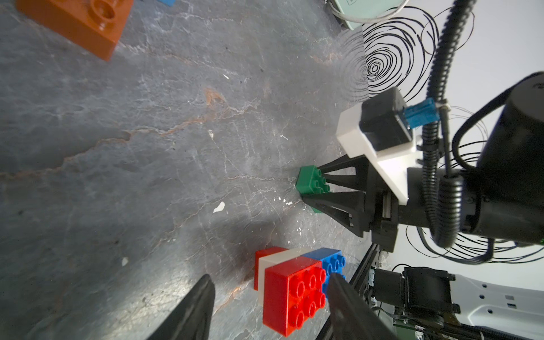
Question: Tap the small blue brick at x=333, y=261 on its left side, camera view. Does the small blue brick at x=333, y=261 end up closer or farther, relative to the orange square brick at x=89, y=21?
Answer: Farther.

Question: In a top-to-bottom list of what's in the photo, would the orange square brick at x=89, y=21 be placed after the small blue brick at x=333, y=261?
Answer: No.

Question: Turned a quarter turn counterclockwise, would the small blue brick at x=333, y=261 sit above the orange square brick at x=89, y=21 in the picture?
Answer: Yes.

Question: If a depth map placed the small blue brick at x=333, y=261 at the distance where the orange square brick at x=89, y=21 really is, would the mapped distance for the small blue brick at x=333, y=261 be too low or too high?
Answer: Too low.

